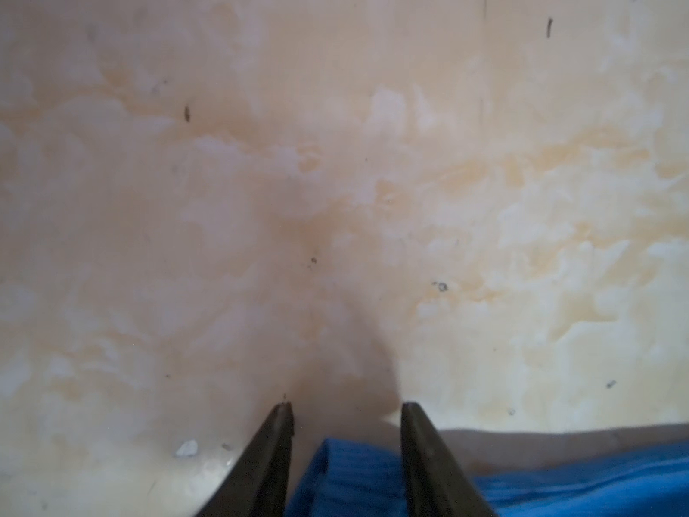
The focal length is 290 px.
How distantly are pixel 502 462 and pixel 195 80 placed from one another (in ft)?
0.53

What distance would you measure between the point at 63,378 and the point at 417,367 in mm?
114

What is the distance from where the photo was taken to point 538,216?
105 millimetres

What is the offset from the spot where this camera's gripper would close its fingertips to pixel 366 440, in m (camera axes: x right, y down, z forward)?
(0.009, 0.009, 0.007)

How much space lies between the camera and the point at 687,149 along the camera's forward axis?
4.33 inches

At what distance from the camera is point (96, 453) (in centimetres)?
9.3

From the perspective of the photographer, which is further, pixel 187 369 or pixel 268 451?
pixel 187 369

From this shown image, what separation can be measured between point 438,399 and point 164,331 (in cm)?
9.5

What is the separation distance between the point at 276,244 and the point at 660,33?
0.16 metres

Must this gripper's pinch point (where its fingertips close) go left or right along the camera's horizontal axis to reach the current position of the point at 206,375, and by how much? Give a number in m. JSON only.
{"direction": "left", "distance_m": 0.044}

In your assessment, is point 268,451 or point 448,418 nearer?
point 268,451

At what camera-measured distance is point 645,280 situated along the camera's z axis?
110 millimetres

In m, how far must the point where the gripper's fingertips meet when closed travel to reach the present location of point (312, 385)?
0.01

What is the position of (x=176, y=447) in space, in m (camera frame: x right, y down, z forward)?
(-0.055, 0.058, 0.095)

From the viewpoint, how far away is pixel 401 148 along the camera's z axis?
0.323ft

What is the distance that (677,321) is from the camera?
11.3 cm

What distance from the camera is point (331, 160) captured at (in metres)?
0.10

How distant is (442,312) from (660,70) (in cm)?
11.8

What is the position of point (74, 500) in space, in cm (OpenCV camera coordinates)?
(-8.6, 7.2, 9.3)

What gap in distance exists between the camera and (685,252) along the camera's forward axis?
0.367 ft

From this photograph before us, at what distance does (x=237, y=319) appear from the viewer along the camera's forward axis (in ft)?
0.31

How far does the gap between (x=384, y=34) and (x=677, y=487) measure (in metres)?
0.18

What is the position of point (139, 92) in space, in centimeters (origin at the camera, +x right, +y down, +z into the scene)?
(-6.3, -4.8, 8.9)

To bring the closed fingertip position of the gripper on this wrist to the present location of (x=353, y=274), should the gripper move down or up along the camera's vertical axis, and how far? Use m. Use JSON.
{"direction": "up", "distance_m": 0.045}

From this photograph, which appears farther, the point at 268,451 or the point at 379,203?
the point at 379,203
